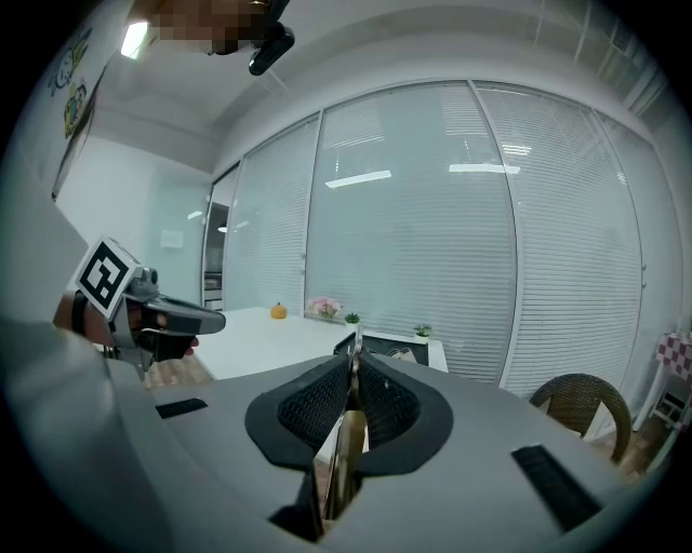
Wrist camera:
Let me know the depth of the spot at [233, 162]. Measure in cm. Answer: 162
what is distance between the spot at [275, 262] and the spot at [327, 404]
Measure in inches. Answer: 46
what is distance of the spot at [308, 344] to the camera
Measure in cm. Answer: 61
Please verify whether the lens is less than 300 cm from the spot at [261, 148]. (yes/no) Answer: Yes
